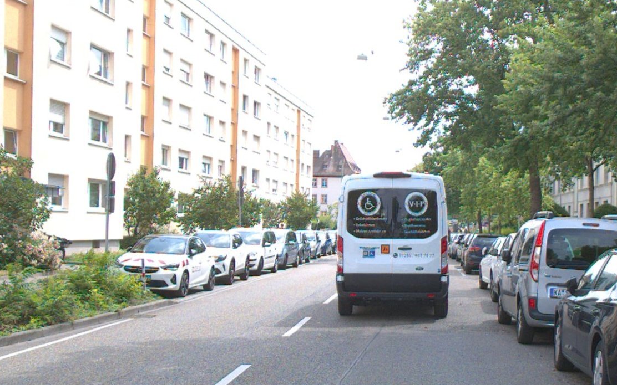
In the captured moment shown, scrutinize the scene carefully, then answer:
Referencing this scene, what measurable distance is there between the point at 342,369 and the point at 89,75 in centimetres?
3140

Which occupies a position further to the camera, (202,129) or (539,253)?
(202,129)

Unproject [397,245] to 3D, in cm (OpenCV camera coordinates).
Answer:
(148, 84, 1478)

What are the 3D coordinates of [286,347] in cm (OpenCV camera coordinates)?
(-28, 192, 1164)

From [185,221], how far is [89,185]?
1566cm

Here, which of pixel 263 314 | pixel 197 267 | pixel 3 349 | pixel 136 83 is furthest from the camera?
pixel 136 83

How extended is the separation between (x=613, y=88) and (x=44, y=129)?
840 inches

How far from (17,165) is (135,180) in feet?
41.6

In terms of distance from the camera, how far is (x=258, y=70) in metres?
78.1

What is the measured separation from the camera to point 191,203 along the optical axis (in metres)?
54.9

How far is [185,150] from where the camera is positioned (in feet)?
193

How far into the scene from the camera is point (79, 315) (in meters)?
15.9

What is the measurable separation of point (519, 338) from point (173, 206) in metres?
45.1

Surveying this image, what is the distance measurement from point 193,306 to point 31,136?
17.3 m

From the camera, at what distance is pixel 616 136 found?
26009 mm

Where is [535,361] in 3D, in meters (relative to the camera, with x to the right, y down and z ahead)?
(2.71, 1.93, 10.51)

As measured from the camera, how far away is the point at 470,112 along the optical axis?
5218cm

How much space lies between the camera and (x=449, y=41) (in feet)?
161

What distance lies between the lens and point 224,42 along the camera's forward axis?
221 feet

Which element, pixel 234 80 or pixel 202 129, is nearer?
pixel 202 129

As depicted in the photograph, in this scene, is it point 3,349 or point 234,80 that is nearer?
point 3,349

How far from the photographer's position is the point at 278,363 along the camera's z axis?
10141mm

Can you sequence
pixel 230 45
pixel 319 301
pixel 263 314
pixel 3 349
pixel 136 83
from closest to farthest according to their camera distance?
1. pixel 3 349
2. pixel 263 314
3. pixel 319 301
4. pixel 136 83
5. pixel 230 45
